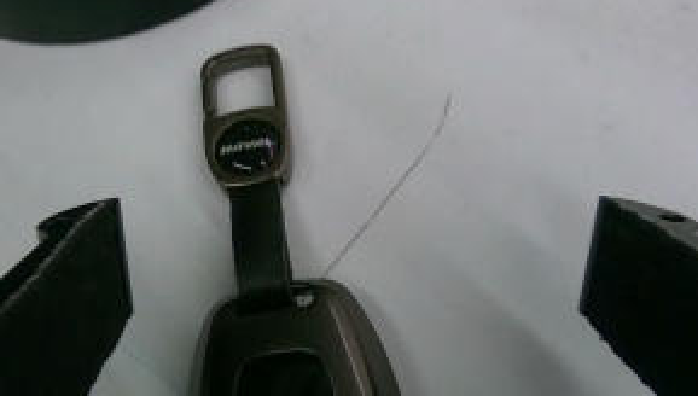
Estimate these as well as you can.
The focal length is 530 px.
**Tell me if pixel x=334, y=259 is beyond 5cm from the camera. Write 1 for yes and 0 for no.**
1

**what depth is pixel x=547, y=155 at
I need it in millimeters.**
about 127mm

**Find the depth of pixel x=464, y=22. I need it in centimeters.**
about 14.3cm

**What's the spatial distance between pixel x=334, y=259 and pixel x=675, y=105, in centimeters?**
about 8.8cm

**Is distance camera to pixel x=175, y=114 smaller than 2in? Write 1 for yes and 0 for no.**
0

